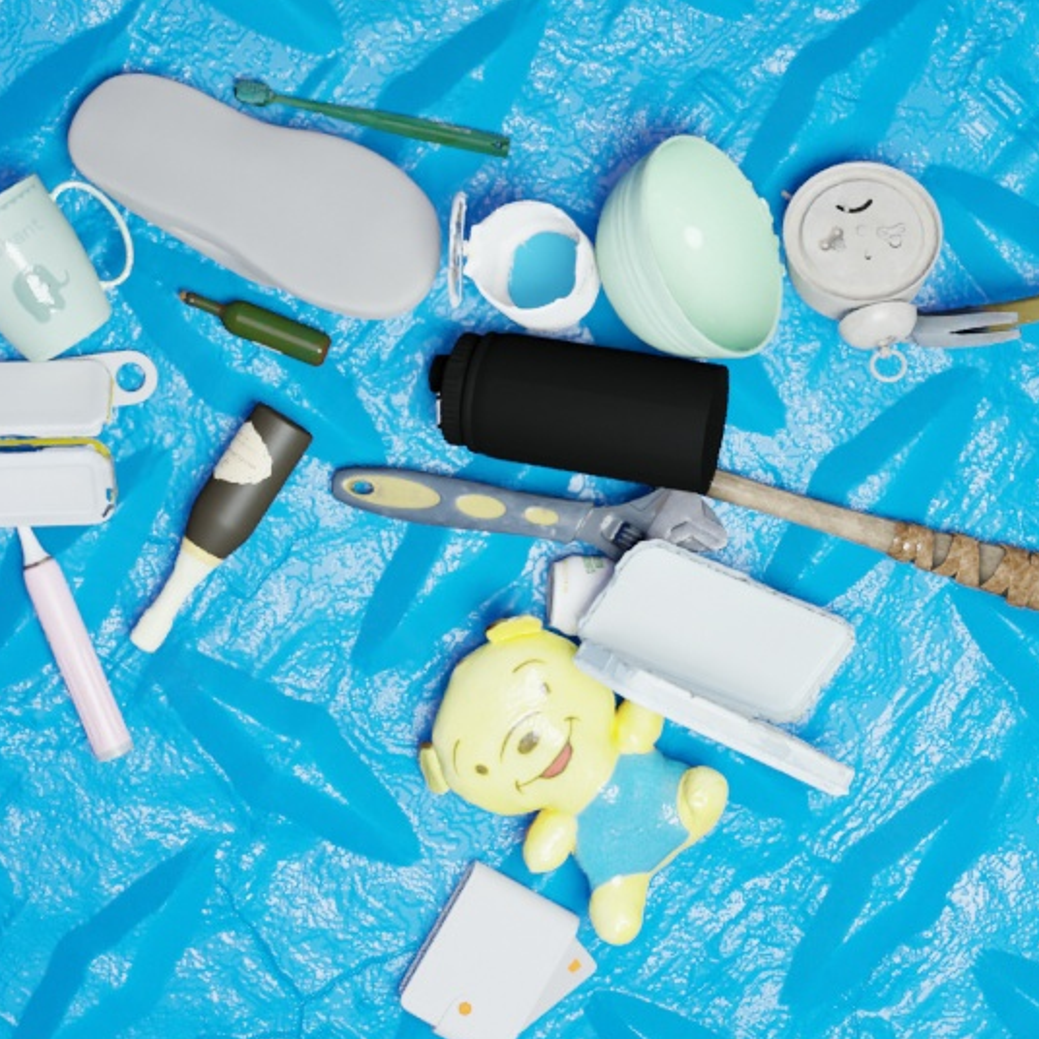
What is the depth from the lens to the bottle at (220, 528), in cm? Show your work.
Edge pixels: (287, 416), (137, 647)
Real span across the view ≈ 18.6 cm
Span in pixels = sqrt((287 - 137)^2 + (647 - 416)^2) = 275 px
Focal length ≈ 1780 px
Distance = focal length * real span / span in pixels = 1780 * 18.6 / 275 = 120.4 cm
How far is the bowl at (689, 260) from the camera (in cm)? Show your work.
Edge pixels: (689, 134), (689, 358)
Real span across the view ≈ 14.8 cm
Span in pixels = 358 - 134 = 224 px
Distance = focal length * real span / span in pixels = 1780 * 14.8 / 224 = 117.6 cm
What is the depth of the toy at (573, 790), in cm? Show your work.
Edge pixels: (453, 667), (673, 858)
Real span across the view ≈ 20.0 cm
Span in pixels = sqrt((673 - 453)^2 + (858 - 667)^2) = 291 px
Distance = focal length * real span / span in pixels = 1780 * 20.0 / 291 = 122.3 cm
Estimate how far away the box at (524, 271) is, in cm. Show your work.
Edge pixels: (448, 263), (595, 263)
Real span across the view ≈ 9.5 cm
Span in pixels = 595 - 448 = 147 px
Distance = focal length * real span / span in pixels = 1780 * 9.5 / 147 = 115.0 cm
